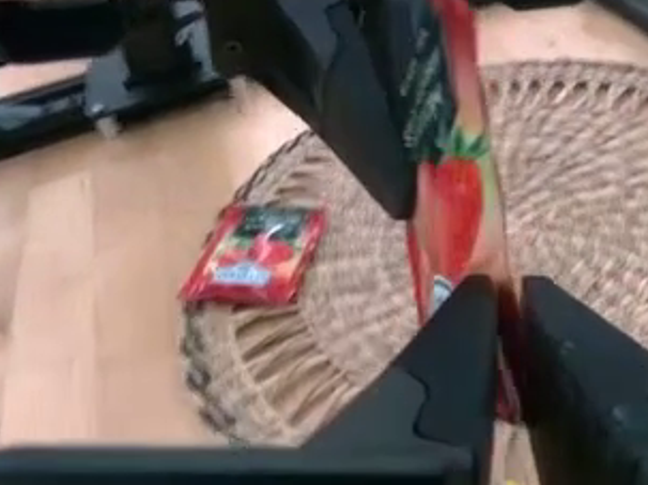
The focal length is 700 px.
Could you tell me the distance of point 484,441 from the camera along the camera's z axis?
0.065 metres

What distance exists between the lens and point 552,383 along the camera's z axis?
79mm

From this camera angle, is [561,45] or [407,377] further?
[561,45]

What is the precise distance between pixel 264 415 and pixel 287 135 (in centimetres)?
25.2

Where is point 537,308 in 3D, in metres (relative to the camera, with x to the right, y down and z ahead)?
(0.028, 0.009, 0.089)

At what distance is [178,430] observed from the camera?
1.132 feet

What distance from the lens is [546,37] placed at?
1.816 ft

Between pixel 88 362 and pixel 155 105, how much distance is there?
25.7cm

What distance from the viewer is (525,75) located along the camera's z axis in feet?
1.669

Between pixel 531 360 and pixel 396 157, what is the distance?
80 mm

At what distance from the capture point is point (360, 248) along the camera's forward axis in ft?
1.315

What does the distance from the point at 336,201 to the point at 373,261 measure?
64 millimetres

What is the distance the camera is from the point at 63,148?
0.587 metres

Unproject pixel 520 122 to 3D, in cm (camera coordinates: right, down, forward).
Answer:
(13.5, -8.2, 46.0)

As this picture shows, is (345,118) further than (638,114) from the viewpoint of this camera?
No

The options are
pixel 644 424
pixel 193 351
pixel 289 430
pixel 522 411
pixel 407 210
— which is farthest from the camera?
pixel 193 351

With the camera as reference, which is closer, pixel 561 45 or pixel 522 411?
pixel 522 411

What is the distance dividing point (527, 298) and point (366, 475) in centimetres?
6.3

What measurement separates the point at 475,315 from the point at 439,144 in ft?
0.160

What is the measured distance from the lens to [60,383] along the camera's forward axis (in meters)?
0.388

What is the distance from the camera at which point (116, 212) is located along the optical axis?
49.9 centimetres

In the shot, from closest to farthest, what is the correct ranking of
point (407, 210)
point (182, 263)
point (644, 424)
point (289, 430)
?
point (644, 424), point (407, 210), point (289, 430), point (182, 263)

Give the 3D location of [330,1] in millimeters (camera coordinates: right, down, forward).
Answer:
(2, -61, 175)
